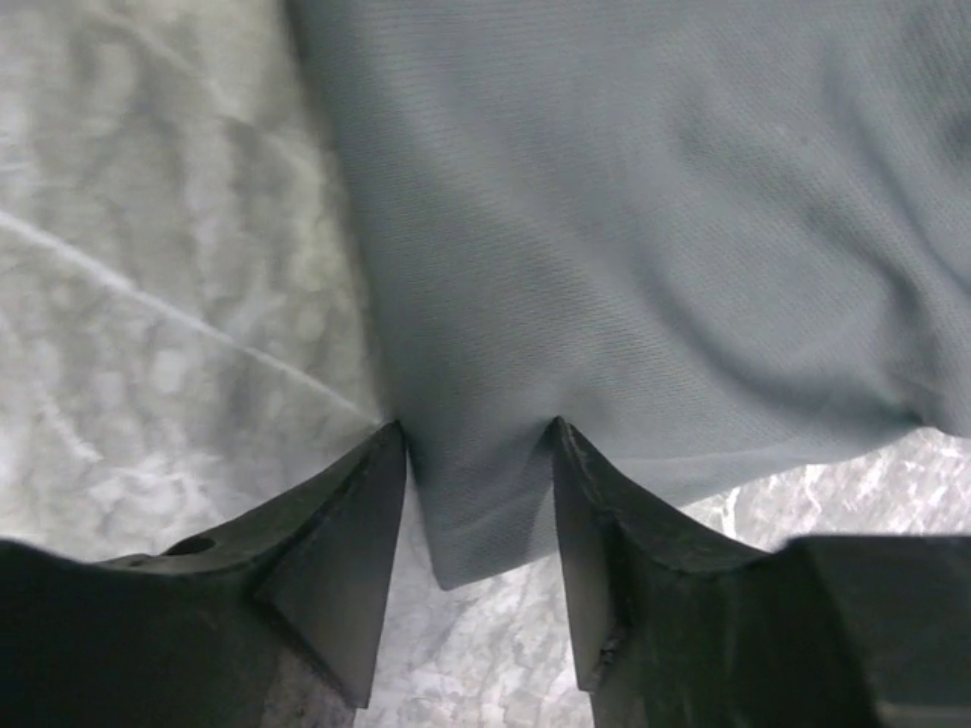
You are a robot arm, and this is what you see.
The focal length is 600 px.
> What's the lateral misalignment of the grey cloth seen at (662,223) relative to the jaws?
Right: 4.4 centimeters
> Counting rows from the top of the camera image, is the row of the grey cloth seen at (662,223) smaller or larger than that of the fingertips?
Smaller
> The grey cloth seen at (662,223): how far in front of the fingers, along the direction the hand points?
3.3 centimeters
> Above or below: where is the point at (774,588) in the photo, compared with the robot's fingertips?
Below
